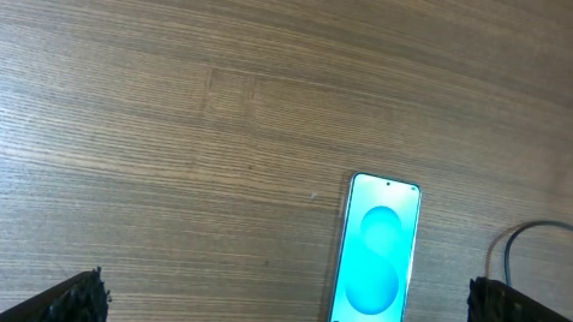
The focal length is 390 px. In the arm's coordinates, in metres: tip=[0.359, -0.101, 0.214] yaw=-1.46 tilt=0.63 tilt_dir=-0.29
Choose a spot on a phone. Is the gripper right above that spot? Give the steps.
Phone: pixel (385, 198)
Where the gripper would land: (216, 233)
Offset right in the picture ≈ 0.147 m
Offset up in the picture ≈ 0.029 m
Picture right, in the arm's axes = (cos(yaw), sin(yaw)) = (cos(-1.46), sin(-1.46)) = (0.111, -0.994)
Picture up, in the arm's axes = (-sin(yaw), cos(yaw)) = (0.994, 0.111)
Move = offset right * picture right + offset up * picture up = 0.147 * (0.111, -0.994) + 0.029 * (0.994, 0.111) = (0.045, -0.143) m
Goal = tip + move = (0.359, -0.101) + (0.045, -0.143) = (0.404, -0.244) m
Distance to move = sqrt(0.045^2 + (-0.143)^2) = 0.150 m
Lined up (within 0.02 m)? 0.150 >= 0.02, so no
